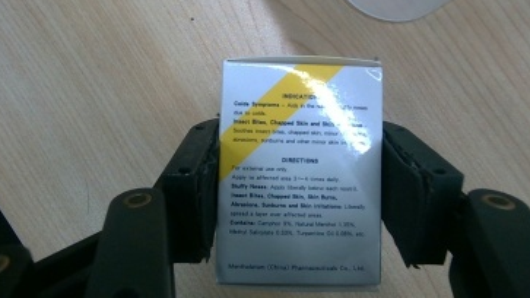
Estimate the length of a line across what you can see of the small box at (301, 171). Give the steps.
Actual size: about 4.3 cm
Edge pixels: (220, 170), (379, 172)
Apparent size = sqrt((379 - 220)^2 + (172 - 170)^2) = 159 px
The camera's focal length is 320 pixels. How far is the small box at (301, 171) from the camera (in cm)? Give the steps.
Distance = focal length * actual size / apparent size = 320 * 4.3 / 159 = 8.7 cm
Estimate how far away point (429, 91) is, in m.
0.136
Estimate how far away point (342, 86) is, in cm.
8.7
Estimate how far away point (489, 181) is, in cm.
13.4
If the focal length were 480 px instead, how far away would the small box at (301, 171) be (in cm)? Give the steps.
Distance = focal length * actual size / apparent size = 480 * 4.3 / 159 = 13.0 cm
